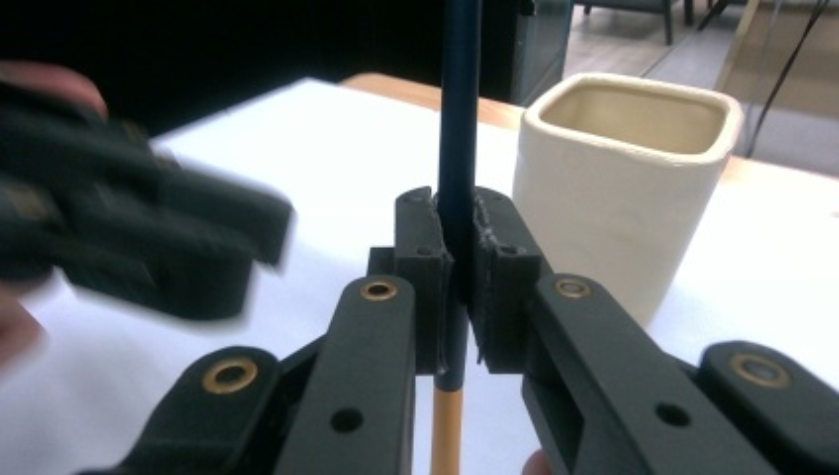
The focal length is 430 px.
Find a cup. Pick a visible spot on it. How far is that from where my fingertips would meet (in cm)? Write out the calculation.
Where the fingertips would meet: at (453, 262), depth ≈ 11.2 cm
Cup: at (616, 212), depth ≈ 17.8 cm
Forward = object depth - fingertip depth = 17.8 - 11.2 = 6.6 cm
Right of the fingertips ≈ 7.3 cm
Down from the fingertips ≈ -1.7 cm
Straight-line distance = √(forward² + right² + down²) = √(6.6² + 7.3² + (-1.7)²) = 10.0 cm
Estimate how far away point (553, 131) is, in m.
0.18
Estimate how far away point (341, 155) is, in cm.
39.4
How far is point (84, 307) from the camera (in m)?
0.26
